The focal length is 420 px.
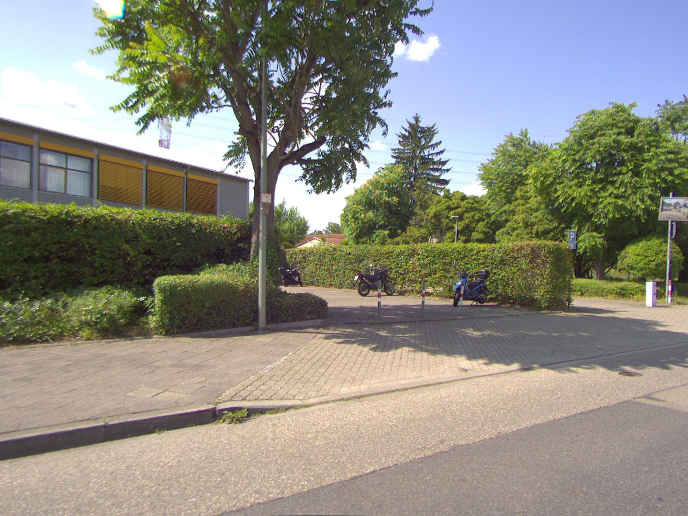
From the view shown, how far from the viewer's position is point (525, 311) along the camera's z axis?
12.8m

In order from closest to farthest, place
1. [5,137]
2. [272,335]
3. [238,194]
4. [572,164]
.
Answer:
1. [272,335]
2. [5,137]
3. [572,164]
4. [238,194]

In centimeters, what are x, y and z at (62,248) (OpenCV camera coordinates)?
(-662, -22, 960)

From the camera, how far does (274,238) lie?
11551mm

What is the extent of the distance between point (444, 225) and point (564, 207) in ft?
30.3

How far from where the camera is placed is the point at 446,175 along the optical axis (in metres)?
53.9

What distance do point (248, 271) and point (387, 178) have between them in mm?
26758

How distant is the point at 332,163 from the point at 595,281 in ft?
55.9

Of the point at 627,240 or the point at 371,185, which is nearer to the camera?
the point at 627,240

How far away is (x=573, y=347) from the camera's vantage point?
818 cm

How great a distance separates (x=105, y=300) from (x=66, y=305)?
636mm

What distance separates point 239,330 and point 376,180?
89.0 ft

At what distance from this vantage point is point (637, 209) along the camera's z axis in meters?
19.7

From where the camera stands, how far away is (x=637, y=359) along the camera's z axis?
720cm

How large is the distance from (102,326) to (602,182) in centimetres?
2230

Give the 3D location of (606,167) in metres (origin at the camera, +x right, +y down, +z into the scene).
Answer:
(12.40, -4.11, 20.90)

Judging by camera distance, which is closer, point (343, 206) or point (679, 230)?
point (679, 230)

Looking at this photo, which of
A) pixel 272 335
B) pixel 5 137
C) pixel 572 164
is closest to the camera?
pixel 272 335

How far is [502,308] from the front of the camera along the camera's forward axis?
13.3 m

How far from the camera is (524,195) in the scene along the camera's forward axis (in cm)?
2751

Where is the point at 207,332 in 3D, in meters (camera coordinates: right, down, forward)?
(-2.59, 1.34, 7.84)

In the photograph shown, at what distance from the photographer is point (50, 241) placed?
808 cm
